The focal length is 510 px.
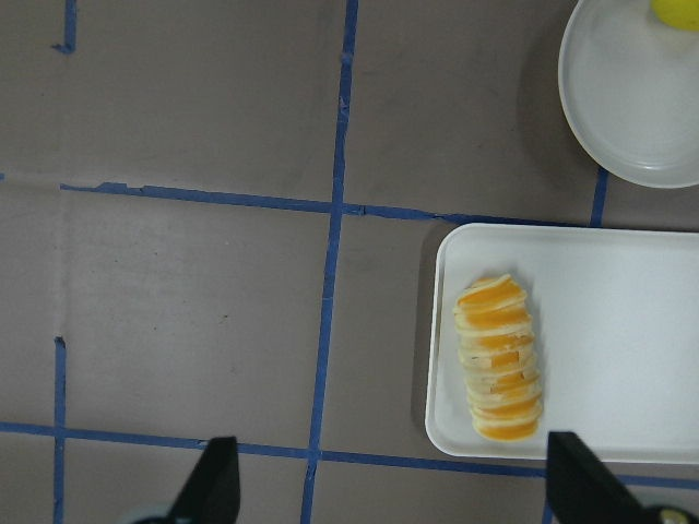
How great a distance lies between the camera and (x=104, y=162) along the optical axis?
444mm

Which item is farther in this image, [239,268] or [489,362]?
[239,268]

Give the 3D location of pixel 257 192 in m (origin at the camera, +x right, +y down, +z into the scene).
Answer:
(-0.083, -0.063, 0.448)

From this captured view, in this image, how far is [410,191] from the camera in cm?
44.9

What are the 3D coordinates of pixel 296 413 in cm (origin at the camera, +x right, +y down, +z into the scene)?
(-5.1, 14.0, 47.6)

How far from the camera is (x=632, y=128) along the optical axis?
43.8 centimetres

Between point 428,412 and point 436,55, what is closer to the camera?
point 436,55

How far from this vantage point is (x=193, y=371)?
47.0 cm

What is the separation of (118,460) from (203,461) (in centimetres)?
41.9

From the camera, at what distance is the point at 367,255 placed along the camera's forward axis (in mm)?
456

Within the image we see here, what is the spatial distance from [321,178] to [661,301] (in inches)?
12.92

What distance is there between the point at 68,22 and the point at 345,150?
258 mm

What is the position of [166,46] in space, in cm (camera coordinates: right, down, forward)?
(-15.7, -18.5, 43.1)

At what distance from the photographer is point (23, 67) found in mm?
433

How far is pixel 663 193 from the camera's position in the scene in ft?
1.478

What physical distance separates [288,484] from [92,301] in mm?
251

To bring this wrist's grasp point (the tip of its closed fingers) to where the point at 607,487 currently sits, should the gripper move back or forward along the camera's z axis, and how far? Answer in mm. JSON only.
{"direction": "back", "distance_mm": 46}

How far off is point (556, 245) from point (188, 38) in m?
0.367

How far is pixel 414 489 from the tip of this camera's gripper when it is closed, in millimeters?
368

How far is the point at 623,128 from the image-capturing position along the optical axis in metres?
0.438

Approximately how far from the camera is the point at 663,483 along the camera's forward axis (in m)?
0.488

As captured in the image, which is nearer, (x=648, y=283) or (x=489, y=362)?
(x=489, y=362)

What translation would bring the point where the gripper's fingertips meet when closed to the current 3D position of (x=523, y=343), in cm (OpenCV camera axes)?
(13.3, 0.9, 26.7)

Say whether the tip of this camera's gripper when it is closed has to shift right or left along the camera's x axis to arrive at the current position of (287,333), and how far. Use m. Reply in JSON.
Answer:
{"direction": "left", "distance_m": 0.070}

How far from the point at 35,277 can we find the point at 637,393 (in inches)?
22.17
